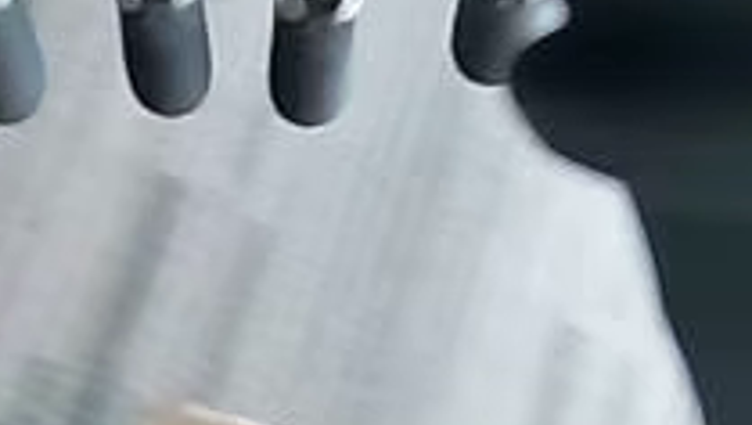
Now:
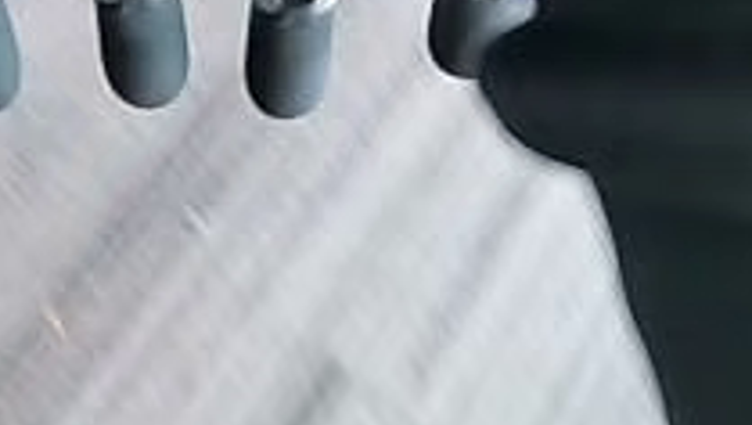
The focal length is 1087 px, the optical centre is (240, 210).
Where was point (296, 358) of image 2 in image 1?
[132, 180]
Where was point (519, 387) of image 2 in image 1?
[337, 167]
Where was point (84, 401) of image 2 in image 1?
out of view
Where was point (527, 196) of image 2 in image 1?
out of view
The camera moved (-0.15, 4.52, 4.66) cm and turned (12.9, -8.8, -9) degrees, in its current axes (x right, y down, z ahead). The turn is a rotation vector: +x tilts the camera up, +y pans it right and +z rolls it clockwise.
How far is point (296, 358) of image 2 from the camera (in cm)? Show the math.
In image 1: (132, 180)
Lens distortion: small
Without the rotation = (132, 180) rotated by (-12.9, 8.8, 9) degrees = (286, 423)
Shift in y = 423 - 358 = 65 px
Pixels from centre = 423 - 210 = 213 px
Depth = (focal length · move down - pixels from centre · move ahead) / shift = (1087 · 4.52 - 213 · 4.66) / 65 = (4913.24 - 992.58) / 65 = 3920.66 / 65 = 60.3 cm
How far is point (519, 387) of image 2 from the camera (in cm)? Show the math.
In image 1: (337, 167)
Lens distortion: small
Without the rotation = (337, 167) rotated by (-12.9, 8.8, 9) degrees = (498, 446)
Shift in y = 446 - 387 = 59 px
Pixels from centre = 446 - 210 = 236 px
Depth = (focal length · move down - pixels from centre · move ahead) / shift = (1087 · 4.52 - 236 · 4.66) / 59 = (4913.24 - 1099.76) / 59 = 3813.48 / 59 = 64.6 cm
